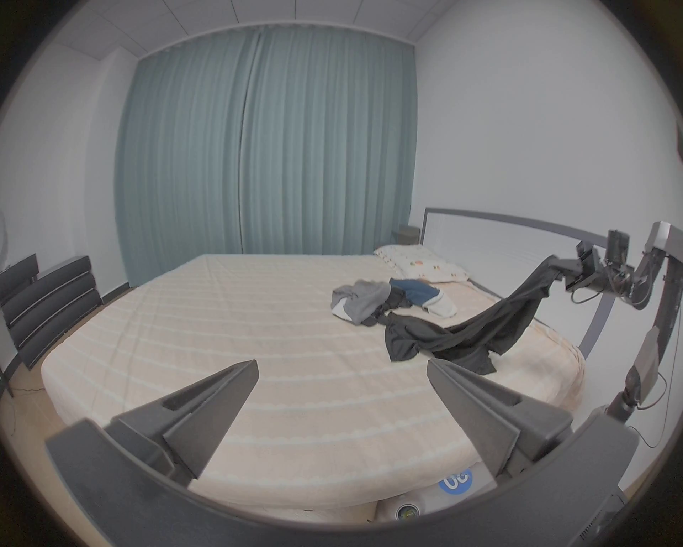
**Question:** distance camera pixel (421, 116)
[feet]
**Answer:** 4.6

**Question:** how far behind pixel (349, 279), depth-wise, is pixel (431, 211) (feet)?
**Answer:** 1.3

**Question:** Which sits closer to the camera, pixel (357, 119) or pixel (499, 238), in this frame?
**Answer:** pixel (499, 238)

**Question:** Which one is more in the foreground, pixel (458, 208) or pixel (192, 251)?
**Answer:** pixel (458, 208)

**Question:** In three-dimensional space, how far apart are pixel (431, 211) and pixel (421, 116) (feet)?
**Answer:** 3.4

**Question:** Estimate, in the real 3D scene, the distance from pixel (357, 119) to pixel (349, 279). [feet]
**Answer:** 5.1

